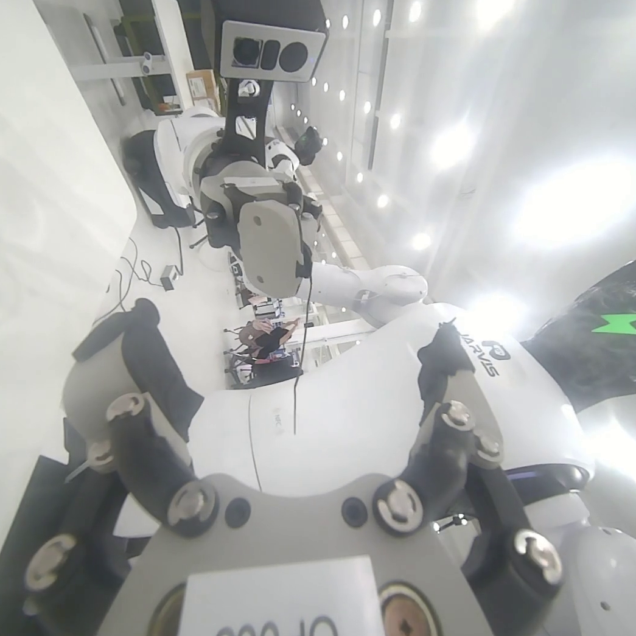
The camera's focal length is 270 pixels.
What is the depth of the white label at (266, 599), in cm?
4.8
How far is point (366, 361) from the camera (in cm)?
41.8
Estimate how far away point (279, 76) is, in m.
0.173
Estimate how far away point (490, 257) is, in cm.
405.7
